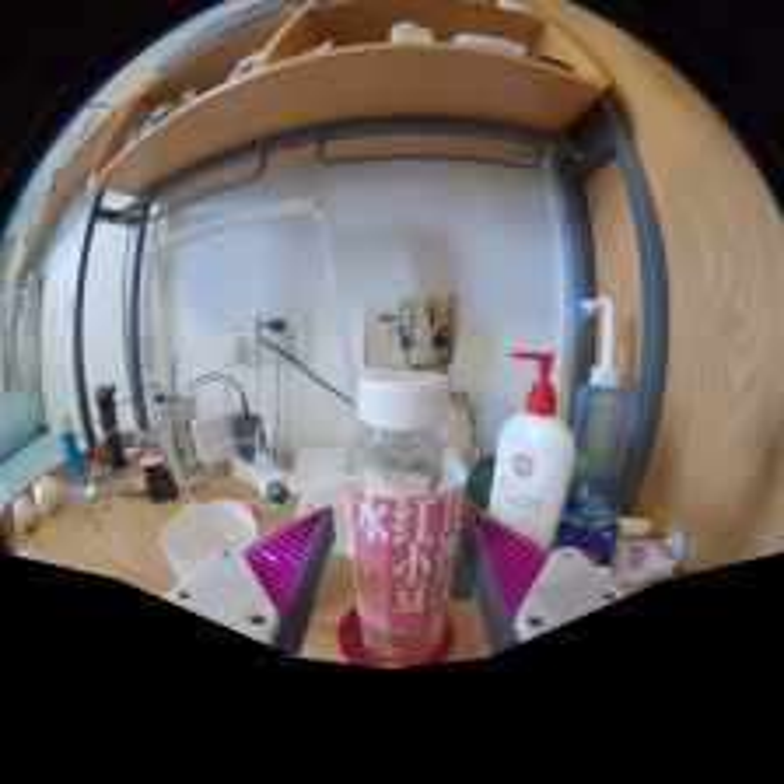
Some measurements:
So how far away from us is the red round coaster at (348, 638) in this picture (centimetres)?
16.9 cm
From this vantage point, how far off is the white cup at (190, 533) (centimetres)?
17.9 cm
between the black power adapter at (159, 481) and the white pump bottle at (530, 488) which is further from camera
the black power adapter
